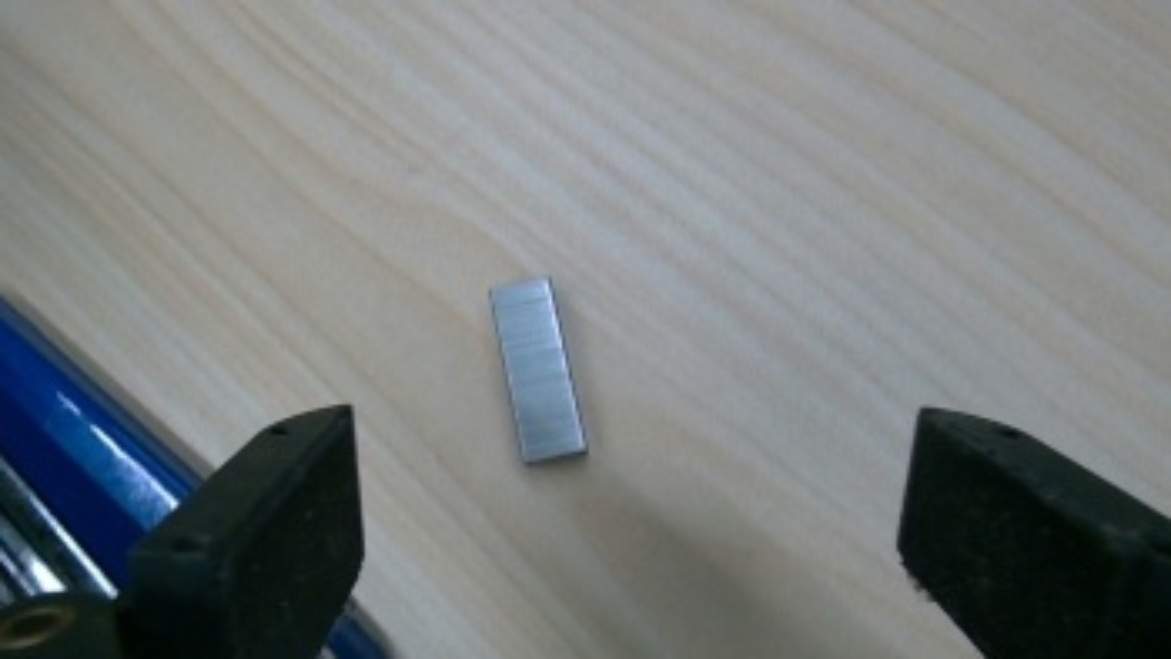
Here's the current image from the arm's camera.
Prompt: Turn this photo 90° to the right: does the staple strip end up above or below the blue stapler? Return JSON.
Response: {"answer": "below"}

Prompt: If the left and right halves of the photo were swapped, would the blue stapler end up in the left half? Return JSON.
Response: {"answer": "no"}

